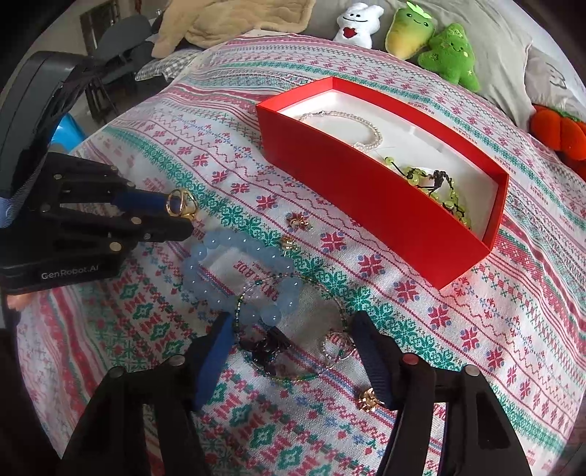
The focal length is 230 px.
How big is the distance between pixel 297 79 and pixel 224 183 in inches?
8.41

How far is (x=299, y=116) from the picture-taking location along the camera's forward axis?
0.514 feet

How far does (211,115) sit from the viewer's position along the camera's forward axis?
0.209 m

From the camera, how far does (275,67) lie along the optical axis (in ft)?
1.037

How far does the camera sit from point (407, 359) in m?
0.072

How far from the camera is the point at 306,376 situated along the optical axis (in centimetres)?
10.7

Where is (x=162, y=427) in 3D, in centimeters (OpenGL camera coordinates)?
(-3.7, -4.8, -4.2)

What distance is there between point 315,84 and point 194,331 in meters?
0.219

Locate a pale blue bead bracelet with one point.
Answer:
[234,271]

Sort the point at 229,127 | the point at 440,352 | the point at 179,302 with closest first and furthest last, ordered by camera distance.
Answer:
the point at 440,352 < the point at 179,302 < the point at 229,127

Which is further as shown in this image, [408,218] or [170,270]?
[170,270]

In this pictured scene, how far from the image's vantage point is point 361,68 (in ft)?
0.894

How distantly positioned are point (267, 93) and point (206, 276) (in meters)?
0.241

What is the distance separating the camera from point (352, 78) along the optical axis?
27.1 cm

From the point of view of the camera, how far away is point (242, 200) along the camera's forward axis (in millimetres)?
164

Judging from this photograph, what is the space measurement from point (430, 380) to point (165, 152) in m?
0.261

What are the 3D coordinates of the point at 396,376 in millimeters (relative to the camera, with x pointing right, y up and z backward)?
(36, -42, -67)

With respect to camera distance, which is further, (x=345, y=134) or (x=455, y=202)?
(x=345, y=134)

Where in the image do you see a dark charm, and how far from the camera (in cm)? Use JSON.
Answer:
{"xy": [273, 348], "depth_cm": 11.5}
